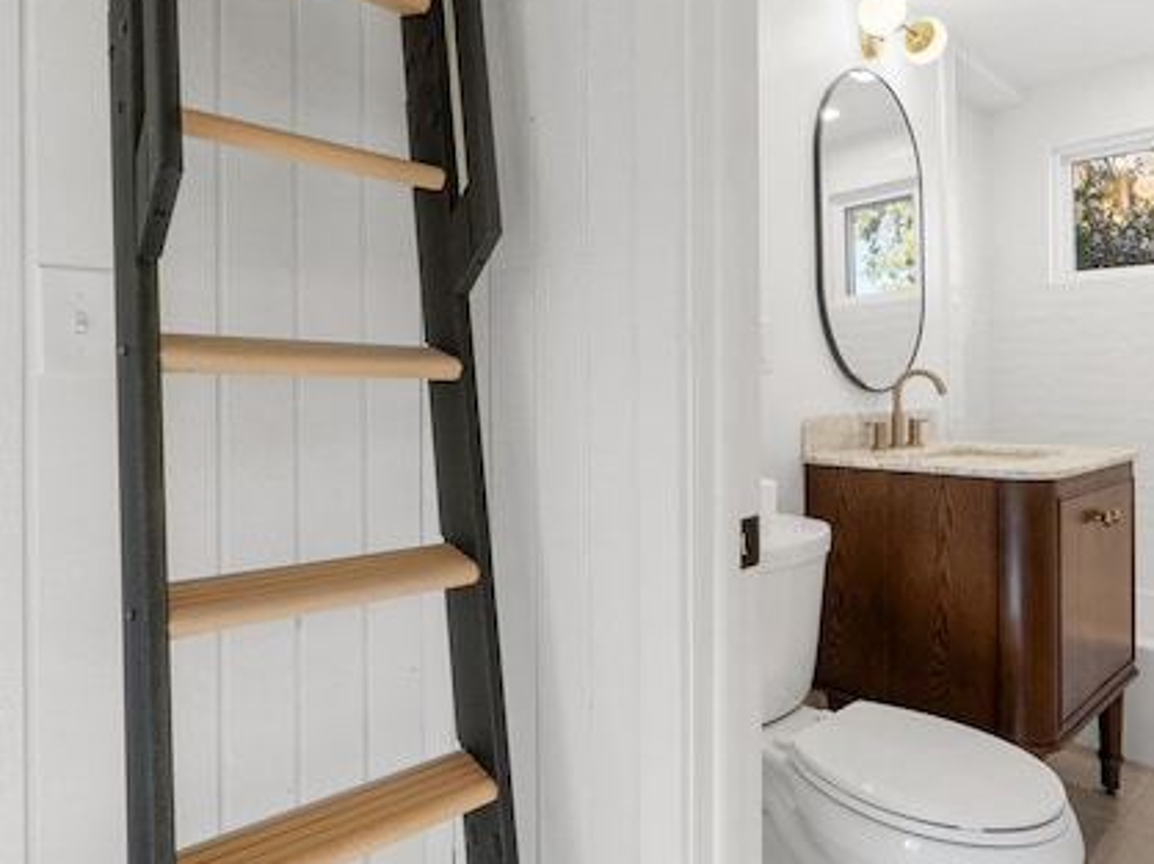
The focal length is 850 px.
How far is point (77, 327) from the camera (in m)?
0.988
